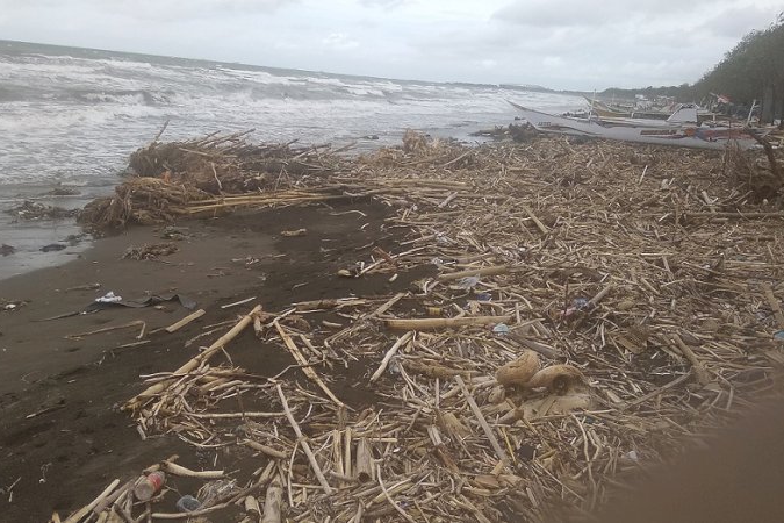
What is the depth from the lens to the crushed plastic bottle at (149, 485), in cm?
273.8
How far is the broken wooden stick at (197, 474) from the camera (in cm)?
287.9
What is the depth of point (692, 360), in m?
3.662
